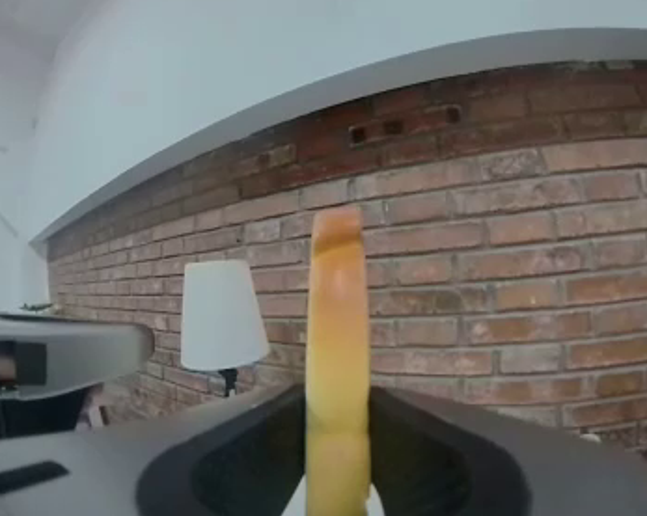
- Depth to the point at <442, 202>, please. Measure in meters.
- The point at <442, 202> sits about 0.472 m away.
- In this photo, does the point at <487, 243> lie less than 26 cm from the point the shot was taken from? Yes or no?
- no
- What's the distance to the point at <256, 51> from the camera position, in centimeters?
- Around 48.8 cm.
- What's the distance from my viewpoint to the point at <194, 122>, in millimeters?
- 563 mm from the camera.
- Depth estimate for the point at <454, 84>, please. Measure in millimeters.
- It's about 450 mm away.
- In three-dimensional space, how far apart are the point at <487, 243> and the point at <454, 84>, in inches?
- Around 12.1 in.
